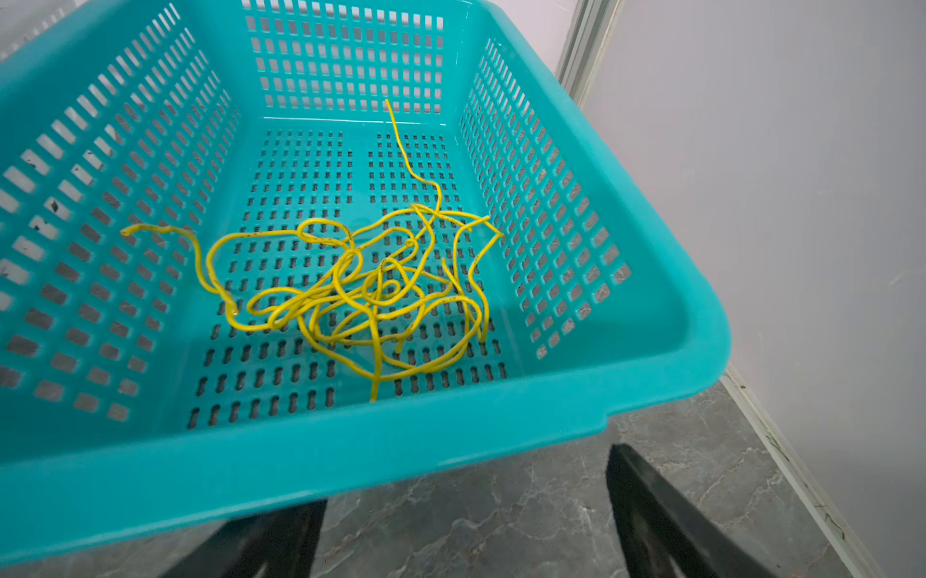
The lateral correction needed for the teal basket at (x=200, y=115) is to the left.
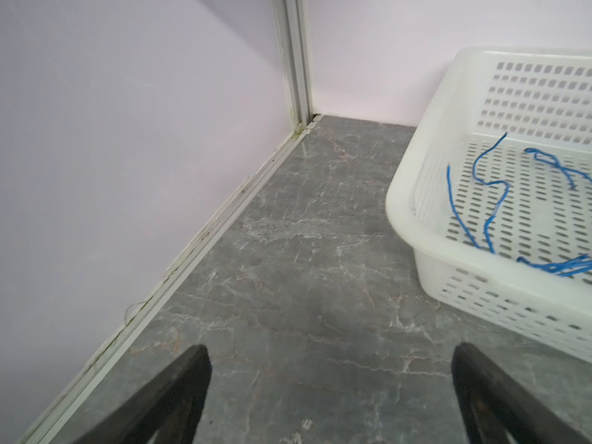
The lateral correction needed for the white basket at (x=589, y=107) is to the right.
